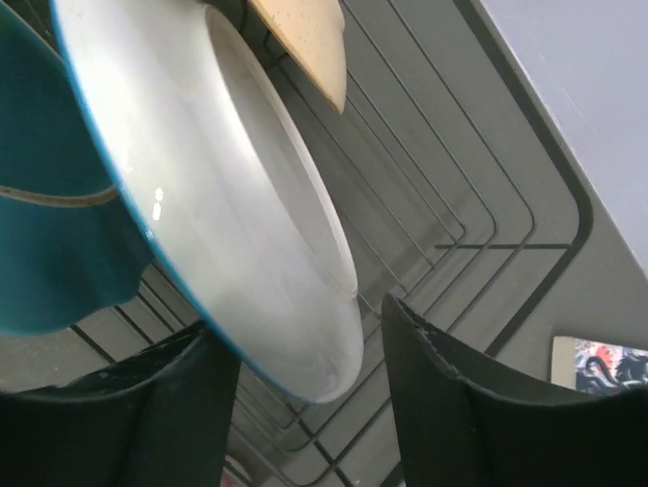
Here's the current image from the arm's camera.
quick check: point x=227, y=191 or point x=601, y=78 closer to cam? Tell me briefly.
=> That would be point x=227, y=191.
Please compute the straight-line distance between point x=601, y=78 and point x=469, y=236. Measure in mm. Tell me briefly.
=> I'd say 185 millimeters.
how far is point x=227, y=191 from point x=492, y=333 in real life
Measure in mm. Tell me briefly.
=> I'd say 325 millimeters.
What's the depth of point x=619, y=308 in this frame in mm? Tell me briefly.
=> About 431 millimeters.
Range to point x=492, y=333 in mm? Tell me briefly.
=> Estimated at 361 millimeters.
